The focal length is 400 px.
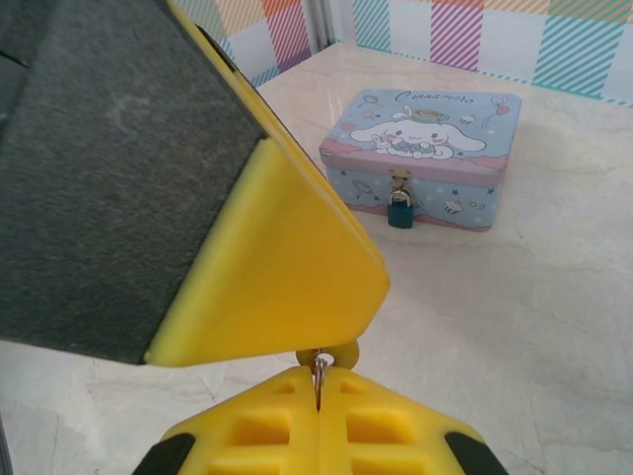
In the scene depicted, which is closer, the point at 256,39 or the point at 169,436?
the point at 169,436

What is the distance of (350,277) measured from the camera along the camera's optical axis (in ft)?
0.226

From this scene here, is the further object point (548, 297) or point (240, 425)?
point (548, 297)

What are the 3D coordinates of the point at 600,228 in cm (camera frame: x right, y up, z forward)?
(25.7, 0.8, 36.1)

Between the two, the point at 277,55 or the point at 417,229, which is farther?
the point at 277,55

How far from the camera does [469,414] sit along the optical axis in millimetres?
276

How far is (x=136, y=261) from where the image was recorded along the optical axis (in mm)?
51

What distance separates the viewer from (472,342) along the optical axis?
312 mm

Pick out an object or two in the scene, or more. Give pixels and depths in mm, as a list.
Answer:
- tiny blue padlock [400, 212]: 396 mm
- pale-blue cartoon tin [423, 147]: 370 mm

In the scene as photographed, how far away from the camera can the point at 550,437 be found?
257 mm

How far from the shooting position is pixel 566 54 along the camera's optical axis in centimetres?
50.9

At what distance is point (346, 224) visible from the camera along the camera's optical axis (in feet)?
0.208

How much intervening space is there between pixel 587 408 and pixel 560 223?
0.174 metres

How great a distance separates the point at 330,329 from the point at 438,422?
24 millimetres

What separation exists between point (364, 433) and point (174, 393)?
0.987ft

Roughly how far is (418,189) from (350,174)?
0.069 metres

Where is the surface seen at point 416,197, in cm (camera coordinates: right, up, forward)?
(9.6, 3.9, 38.5)

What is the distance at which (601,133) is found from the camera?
0.448 m
